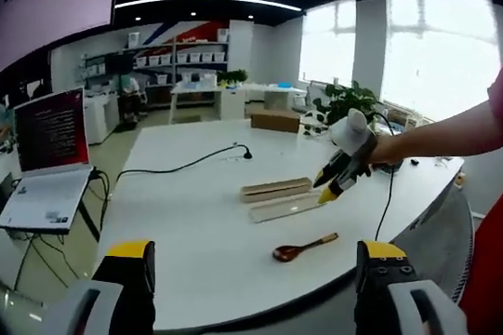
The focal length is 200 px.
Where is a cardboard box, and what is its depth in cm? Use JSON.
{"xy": [268, 119], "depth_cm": 119.2}
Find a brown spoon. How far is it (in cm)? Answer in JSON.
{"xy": [286, 253], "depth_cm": 38.6}
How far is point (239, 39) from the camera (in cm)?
551.5
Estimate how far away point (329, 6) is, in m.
3.28
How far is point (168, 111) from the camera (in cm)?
486.8
